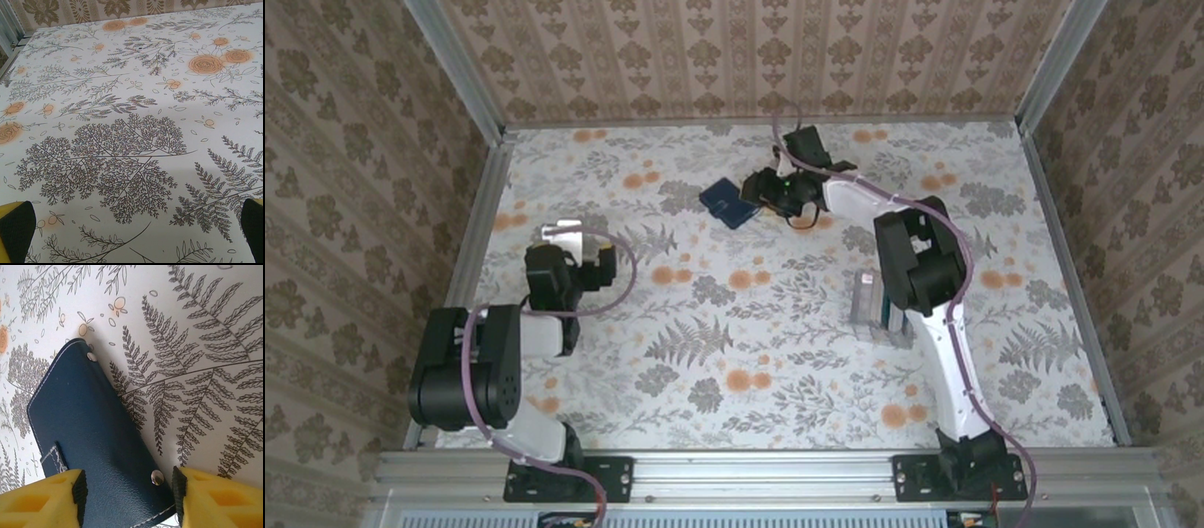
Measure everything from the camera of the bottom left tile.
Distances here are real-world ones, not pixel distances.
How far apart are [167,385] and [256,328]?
0.134 feet

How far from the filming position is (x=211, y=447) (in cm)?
8.7

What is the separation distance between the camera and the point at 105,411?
4.22 inches

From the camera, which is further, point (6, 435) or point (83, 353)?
point (6, 435)

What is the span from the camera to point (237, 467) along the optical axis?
81 millimetres

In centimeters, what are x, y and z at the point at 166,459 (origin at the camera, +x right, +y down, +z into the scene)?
(1.7, 3.0, 10.1)

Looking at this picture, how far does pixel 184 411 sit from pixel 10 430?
206 millimetres

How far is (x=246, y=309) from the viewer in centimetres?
7.6

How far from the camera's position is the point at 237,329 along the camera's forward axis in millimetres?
78

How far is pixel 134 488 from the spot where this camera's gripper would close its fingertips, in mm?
6

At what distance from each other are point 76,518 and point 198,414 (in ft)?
0.203

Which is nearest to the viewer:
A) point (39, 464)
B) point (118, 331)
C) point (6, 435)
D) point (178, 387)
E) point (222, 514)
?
point (222, 514)

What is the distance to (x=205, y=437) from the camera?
0.291 feet

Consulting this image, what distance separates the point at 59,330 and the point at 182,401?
0.108m

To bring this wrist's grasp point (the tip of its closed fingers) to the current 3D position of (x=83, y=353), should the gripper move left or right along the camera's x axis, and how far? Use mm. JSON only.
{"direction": "left", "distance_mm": 27}

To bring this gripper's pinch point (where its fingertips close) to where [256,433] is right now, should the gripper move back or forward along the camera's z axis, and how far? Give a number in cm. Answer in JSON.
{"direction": "back", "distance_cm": 1.7}

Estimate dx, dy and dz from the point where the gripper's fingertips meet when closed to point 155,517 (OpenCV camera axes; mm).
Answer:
(11, 15, -4)

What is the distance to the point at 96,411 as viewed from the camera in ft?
0.361

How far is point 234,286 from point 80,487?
96 millimetres

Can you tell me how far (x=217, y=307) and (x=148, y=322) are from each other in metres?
0.033

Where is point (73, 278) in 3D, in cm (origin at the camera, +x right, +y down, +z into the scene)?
(-3.9, -7.9, 14.2)

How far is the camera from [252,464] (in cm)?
7.8

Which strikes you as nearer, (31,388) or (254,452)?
(254,452)

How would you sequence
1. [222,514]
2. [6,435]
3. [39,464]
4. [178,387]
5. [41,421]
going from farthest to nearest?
[6,435], [39,464], [41,421], [178,387], [222,514]

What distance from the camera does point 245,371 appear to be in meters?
0.078

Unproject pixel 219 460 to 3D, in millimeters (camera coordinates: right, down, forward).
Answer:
(35, 25, 86)

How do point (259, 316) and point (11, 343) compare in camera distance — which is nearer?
point (259, 316)
